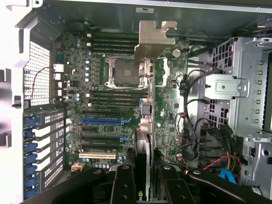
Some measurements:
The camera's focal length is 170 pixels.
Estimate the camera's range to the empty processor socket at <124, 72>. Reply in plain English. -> About 39.0 centimetres.
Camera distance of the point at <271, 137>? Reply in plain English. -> 27.2 centimetres, roughly.
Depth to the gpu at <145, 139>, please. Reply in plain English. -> I'd say 14.1 centimetres.
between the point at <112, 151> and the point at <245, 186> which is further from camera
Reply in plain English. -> Looks like the point at <112, 151>.
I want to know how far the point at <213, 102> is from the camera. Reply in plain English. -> Maybe 39.4 centimetres.
